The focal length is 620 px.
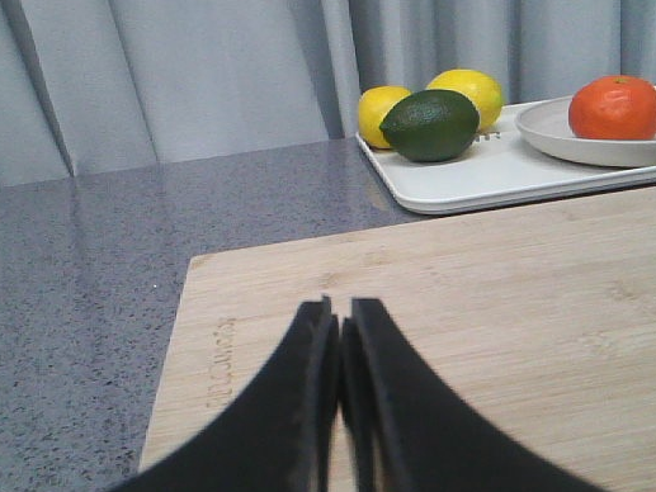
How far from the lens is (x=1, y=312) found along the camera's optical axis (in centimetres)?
38.7

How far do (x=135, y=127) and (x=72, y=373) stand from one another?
40.1 centimetres

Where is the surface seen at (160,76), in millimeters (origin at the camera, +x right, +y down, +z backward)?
(-176, -178, -647)

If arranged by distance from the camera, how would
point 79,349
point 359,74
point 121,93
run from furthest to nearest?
point 359,74
point 121,93
point 79,349

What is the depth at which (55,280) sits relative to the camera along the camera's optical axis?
0.420 meters

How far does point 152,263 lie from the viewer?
42.7 centimetres

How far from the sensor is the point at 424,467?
0.221 feet

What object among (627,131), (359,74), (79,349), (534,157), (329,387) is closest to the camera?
(329,387)

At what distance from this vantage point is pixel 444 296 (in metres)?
0.303

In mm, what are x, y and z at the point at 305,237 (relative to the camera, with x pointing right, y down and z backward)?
(-16, -6, -436)

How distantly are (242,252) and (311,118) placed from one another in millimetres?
339

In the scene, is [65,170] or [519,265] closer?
[519,265]

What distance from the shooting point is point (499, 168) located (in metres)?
0.520

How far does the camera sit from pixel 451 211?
43.8 centimetres

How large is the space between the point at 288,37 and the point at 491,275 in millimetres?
423

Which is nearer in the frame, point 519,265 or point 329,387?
point 329,387

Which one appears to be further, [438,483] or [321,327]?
[321,327]

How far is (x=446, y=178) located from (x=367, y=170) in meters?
0.084

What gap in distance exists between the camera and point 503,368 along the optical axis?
0.809 ft

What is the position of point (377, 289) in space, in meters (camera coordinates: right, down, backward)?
(0.025, 0.022, -0.318)

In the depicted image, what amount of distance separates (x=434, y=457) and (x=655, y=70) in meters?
0.794

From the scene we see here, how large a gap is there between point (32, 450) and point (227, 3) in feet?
1.599

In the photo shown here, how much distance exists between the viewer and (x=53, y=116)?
64.7 centimetres
